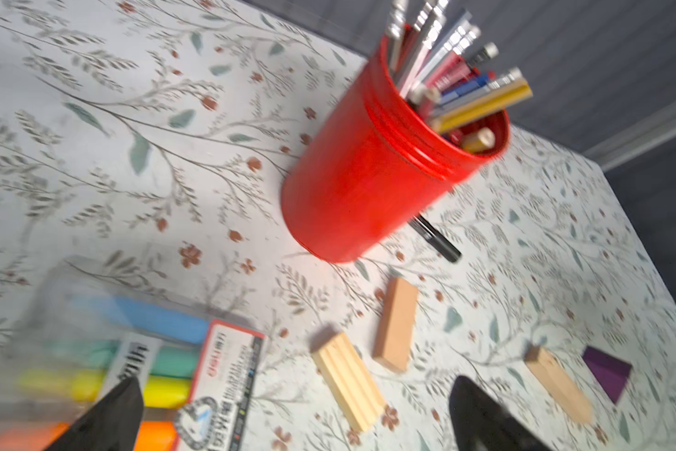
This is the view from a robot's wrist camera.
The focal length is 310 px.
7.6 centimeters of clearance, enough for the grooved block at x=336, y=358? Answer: yes
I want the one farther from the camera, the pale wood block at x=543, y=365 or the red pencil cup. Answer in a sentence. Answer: The pale wood block is the more distant one.
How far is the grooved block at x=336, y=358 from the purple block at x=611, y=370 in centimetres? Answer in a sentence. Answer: The distance is about 36.4 centimeters.
